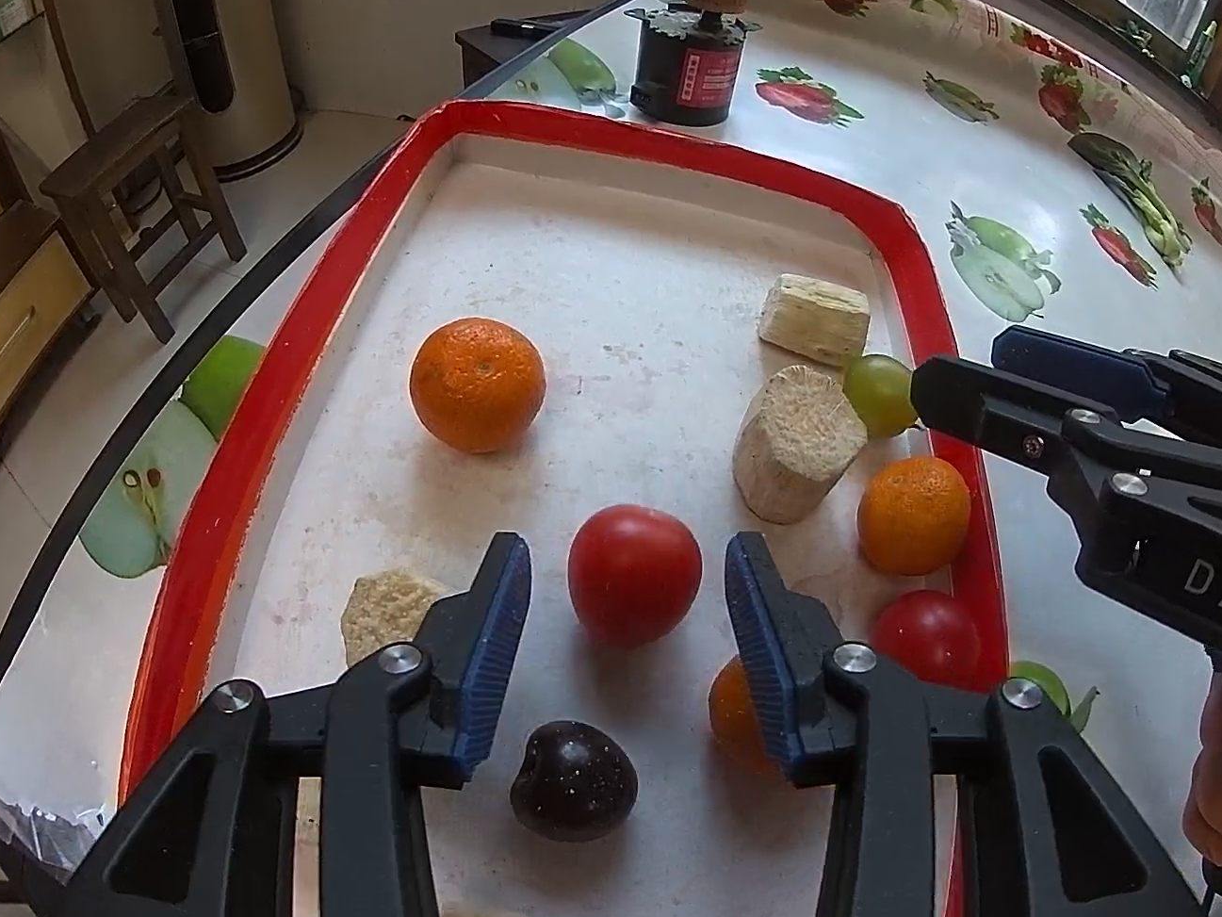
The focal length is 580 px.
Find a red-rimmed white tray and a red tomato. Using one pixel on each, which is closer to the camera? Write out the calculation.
Red-rimmed white tray: at (636, 249), depth ≈ 21.7 cm
Red tomato: at (636, 564), depth ≈ 11.8 cm
Comparison: 11.8 < 21.7
Answer: red tomato
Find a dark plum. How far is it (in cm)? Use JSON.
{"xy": [573, 790], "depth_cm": 9.6}
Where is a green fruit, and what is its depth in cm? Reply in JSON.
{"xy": [877, 385], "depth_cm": 17.6}
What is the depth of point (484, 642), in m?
0.08
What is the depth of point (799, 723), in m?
0.07
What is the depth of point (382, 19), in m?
1.35
